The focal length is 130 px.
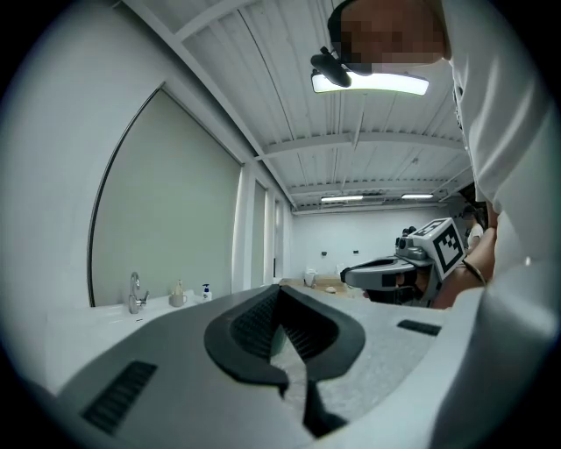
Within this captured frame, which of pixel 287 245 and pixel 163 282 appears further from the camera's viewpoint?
pixel 287 245

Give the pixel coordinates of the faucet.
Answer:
[135,292]

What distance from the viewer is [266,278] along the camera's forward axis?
9.017ft

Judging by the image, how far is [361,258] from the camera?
415.9cm

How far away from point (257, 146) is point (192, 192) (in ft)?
4.114

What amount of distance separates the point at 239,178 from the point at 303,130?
1.291 meters

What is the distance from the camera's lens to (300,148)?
6.360 ft

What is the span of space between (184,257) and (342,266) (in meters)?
4.484

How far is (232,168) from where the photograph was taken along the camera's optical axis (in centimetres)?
188.4

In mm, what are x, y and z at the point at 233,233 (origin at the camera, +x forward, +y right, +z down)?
(1902, -695, 161)

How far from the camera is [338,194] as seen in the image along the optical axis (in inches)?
148.24

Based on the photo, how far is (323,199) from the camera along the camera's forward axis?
378.5 centimetres

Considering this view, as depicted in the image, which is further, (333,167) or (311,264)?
(311,264)

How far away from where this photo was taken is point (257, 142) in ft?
5.926

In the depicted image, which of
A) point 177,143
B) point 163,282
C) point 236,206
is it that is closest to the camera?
point 163,282

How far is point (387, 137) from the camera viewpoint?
1.511 metres

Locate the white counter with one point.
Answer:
(88, 320)

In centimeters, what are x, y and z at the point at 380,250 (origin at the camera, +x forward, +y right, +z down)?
(400.5, 360.8, 98.6)

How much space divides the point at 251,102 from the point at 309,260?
15.202 ft
